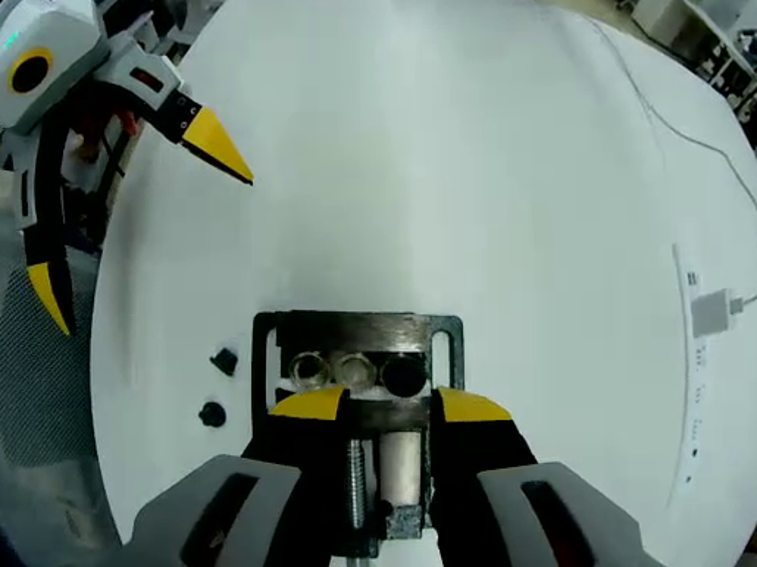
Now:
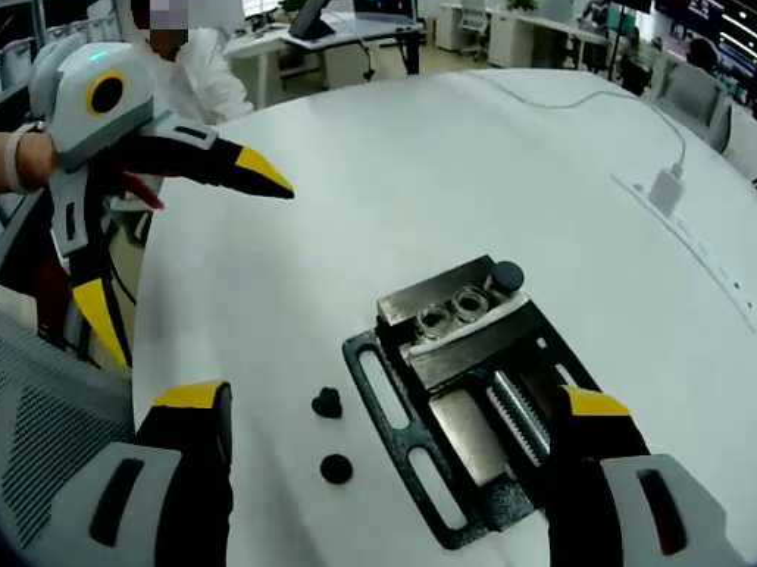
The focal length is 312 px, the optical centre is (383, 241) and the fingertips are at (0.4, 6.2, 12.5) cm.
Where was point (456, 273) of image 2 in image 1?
[364, 328]
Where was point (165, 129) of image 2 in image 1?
[121, 73]
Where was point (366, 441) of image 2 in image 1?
[242, 404]
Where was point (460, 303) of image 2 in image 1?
[341, 366]
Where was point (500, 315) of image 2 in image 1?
[378, 397]
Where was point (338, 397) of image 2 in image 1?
[236, 361]
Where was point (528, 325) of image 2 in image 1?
[406, 419]
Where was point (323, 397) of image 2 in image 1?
[222, 358]
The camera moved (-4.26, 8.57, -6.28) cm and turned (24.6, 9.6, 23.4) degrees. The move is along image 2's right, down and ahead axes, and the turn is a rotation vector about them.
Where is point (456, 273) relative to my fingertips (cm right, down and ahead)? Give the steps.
Match in image 1: (364, 328)
Lens distortion: small
With the camera's turn undone = (364, 328) rotated by (-24.6, -9.6, -23.4) degrees = (379, 517)
Disparity in y = 517 - 273 = 244 px
Pixels from centre = 517 - 241 = 276 px
Depth = (focal length * move down - pixels from centre * move ahead) / disparity = (312 * 8.57 - 276 * (-6.28)) / 244 = (2673.84 - (-1733.28)) / 244 = 4407.12 / 244 = 18.1 cm
Right of the camera = (x - centre x) * depth / focal length = (456 - 383) * 18.1 / 312 = 4.2 cm
Down from the camera = (y - centre y) * depth / focal length = (273 - 241) * 18.1 / 312 = 1.9 cm
From the fingertips = (right, down, depth) - fingertips = (4.2, 1.9, 18.1) - (0.4, 6.2, 12.5) = (3.8, -4.3, 5.6) cm
Would closing now pinch that exact spot? no
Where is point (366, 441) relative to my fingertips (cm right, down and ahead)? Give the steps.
Match in image 1: (242, 404)
Lens distortion: too large to triangulate
Estimated depth: about 15.6 cm
Right of the camera: about -1.0 cm
Down from the camera: about 11.8 cm
From the fingertips = (right, down, depth) - fingertips = (-1.0, 11.8, 15.6) - (0.4, 6.2, 12.5) = (-1.4, 5.6, 3.1) cm
Would closing now pinch that exact spot? no
